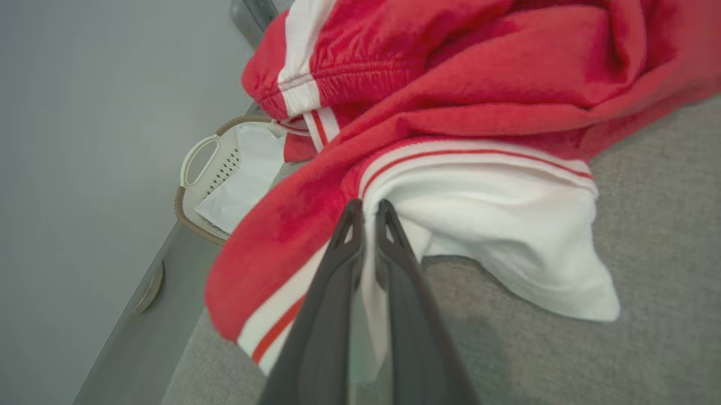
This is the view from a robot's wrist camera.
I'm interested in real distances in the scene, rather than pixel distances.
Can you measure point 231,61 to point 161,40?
5.1 inches
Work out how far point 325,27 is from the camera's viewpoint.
5.5 inches
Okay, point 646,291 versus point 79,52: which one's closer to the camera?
point 646,291
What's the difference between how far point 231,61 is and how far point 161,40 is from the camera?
4.4 inches
